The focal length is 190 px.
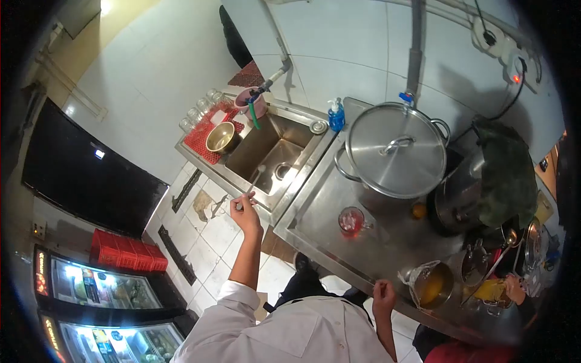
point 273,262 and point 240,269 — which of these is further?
point 273,262

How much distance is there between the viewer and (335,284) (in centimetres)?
140.4

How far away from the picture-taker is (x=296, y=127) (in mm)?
1241

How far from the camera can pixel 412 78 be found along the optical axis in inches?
12.51

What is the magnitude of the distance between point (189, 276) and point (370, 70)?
2254 mm

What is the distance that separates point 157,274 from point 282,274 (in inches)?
60.29

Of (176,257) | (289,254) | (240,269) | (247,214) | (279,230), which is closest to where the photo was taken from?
(240,269)

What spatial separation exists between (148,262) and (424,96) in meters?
2.539

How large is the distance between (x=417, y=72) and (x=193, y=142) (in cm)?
123.2

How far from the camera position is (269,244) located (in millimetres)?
1556

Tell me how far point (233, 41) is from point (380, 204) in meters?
2.051

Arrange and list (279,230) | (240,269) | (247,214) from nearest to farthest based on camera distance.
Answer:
(240,269)
(247,214)
(279,230)

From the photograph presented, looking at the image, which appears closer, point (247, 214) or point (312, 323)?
point (312, 323)

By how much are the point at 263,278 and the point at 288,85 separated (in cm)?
145.3

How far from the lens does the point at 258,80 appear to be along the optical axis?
124.3cm

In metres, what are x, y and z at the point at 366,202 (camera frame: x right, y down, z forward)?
(0.315, 0.079, 0.685)

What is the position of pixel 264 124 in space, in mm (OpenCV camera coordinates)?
(-136, -356, 1098)

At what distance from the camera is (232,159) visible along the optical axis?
102.6 centimetres

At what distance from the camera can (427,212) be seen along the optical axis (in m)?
0.576

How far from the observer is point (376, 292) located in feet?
1.372

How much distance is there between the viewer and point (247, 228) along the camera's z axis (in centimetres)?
47.4

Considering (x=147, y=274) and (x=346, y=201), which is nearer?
(x=346, y=201)

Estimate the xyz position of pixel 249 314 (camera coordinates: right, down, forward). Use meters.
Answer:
(-0.089, 0.317, 0.359)
